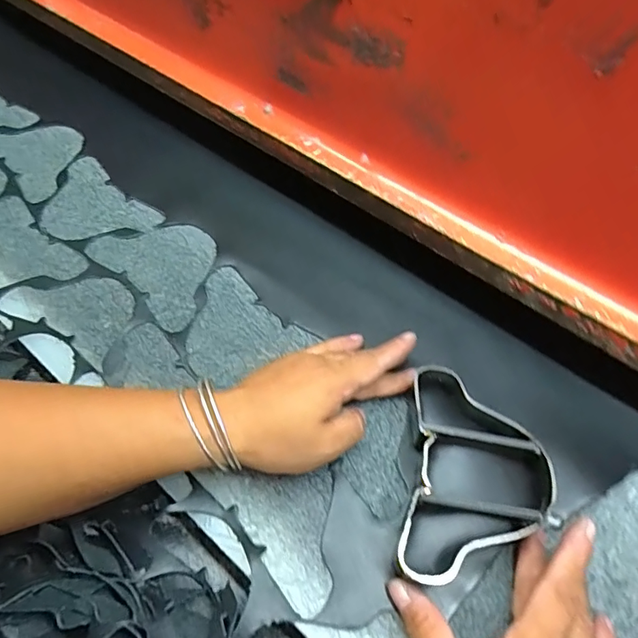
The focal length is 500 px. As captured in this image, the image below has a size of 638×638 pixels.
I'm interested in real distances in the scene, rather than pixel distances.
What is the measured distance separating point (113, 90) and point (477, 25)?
0.440 metres

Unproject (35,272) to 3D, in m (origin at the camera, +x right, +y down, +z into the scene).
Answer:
(-0.248, -0.040, 0.434)

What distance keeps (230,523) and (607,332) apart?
28.5cm

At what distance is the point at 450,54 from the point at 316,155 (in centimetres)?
14.7

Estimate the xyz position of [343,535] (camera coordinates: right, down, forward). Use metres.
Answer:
(0.016, 0.142, 0.326)

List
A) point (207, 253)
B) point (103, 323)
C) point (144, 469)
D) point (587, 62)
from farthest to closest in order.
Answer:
point (207, 253), point (103, 323), point (144, 469), point (587, 62)

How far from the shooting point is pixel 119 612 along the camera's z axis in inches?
12.04

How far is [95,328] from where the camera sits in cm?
40.7

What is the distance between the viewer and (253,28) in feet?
1.300

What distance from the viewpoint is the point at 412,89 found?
1.119 ft

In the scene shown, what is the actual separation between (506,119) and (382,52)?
0.317 feet

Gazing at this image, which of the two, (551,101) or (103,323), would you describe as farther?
(103,323)

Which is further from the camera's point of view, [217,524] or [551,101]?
[217,524]

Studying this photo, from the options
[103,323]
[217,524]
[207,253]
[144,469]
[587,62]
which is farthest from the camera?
[207,253]

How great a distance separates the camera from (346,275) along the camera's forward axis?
1.449 ft

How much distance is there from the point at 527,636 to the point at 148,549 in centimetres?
24.5

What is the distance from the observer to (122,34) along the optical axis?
0.491 meters

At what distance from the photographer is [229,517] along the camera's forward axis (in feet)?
1.085

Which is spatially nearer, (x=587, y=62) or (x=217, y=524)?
(x=587, y=62)

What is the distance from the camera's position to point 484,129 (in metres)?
0.321

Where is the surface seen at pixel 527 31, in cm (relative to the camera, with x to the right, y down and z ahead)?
(11.1, -15.4, 26.5)

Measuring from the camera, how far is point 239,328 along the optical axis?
411mm

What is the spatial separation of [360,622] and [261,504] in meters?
0.094
